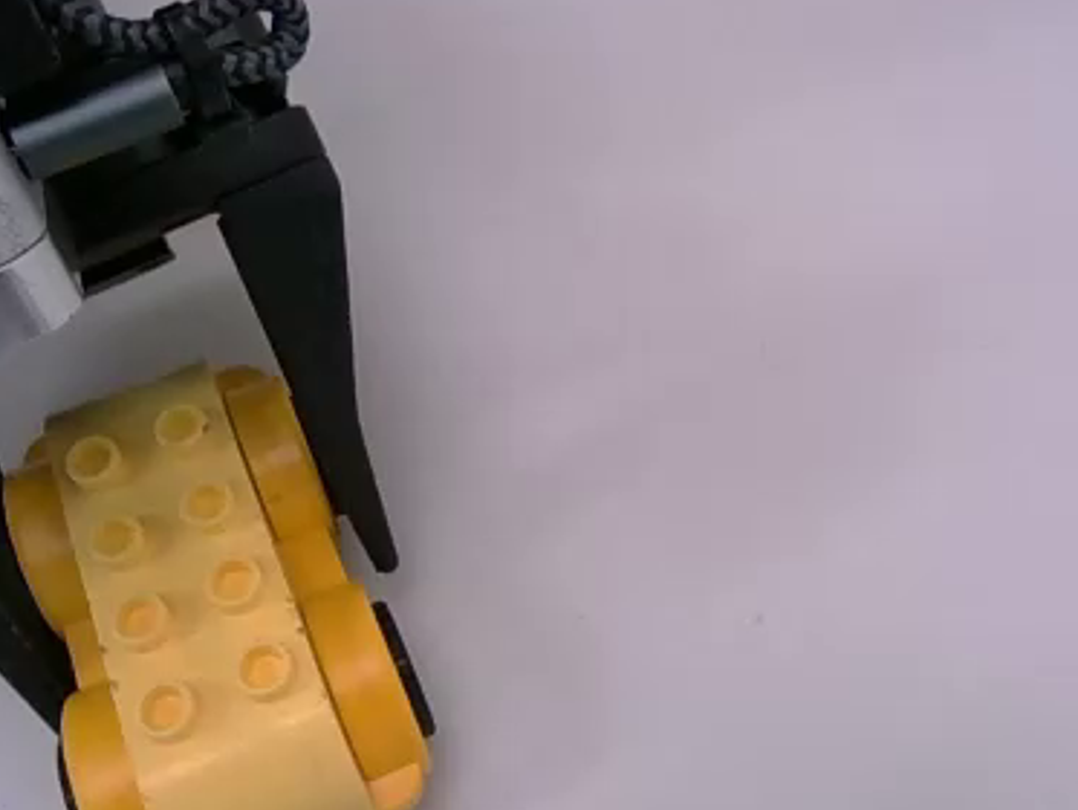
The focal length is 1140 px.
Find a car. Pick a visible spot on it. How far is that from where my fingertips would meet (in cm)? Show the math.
Where the fingertips would meet: pixel (537, 805), depth: about 9.5 cm
Car: pixel (223, 623), depth: about 19.1 cm
Ahead = object depth - fingertip depth = 19.1 - 9.5 = 9.6 cm
Right of the fingertips: about -5.2 cm
Down from the fingertips: about 0.5 cm
Total distance = sqrt(ahead^2 + right^2 + down^2) = sqrt(9.6^2 + (-5.2)^2 + 0.5^2) = 10.9 cm
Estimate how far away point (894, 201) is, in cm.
28.7
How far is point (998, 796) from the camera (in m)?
0.22
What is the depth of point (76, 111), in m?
0.15
